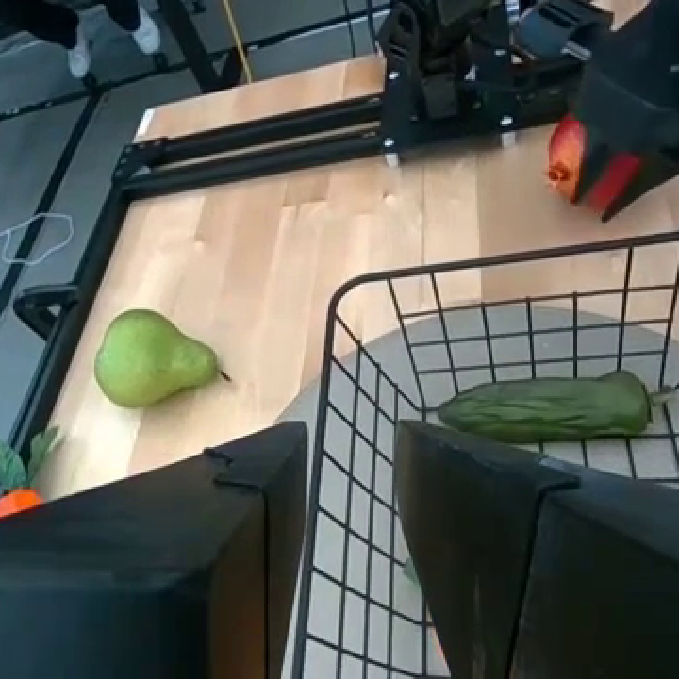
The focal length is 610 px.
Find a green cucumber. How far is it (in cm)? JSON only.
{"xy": [547, 404], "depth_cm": 39.4}
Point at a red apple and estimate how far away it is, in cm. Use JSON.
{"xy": [574, 163], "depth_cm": 41.6}
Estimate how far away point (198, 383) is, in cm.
53.5
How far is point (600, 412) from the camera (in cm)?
38.3
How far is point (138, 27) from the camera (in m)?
3.249
